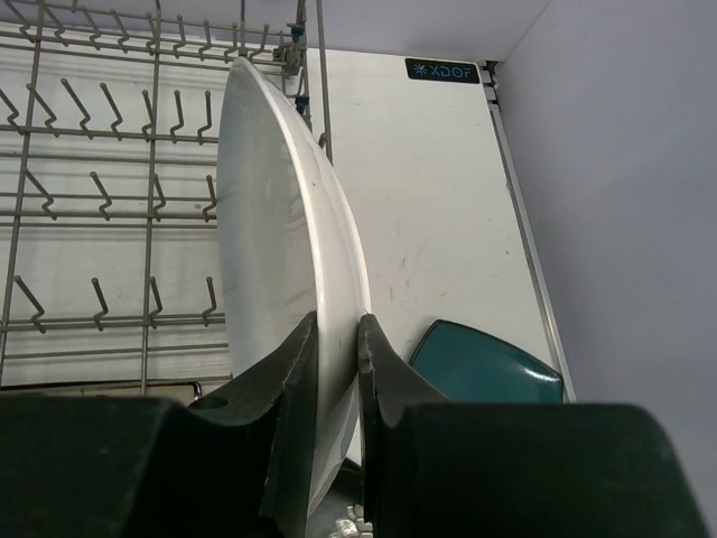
Estimate how far the surface at [285, 356] lies from the surface at [156, 243] in the physical scene. Round it. Reply in plain English. -> The Euclidean distance from the surface at [156, 243] to the surface at [285, 356] measures 39 cm.
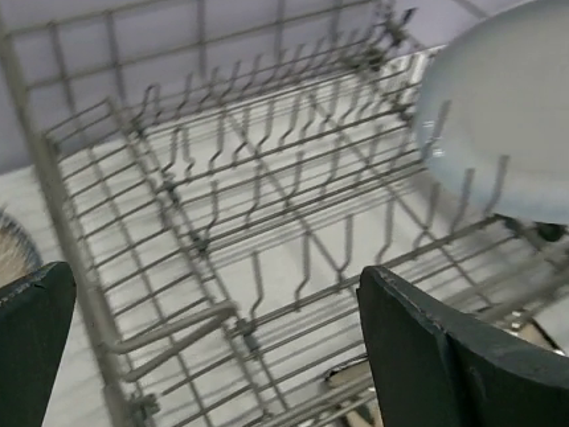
Estimate how far the surface at [555, 201] lies from the surface at [492, 217] in the physical scene. Round it. Reply in plain English. -> The Euclidean distance from the surface at [492, 217] to the surface at [555, 201] measures 10 cm.
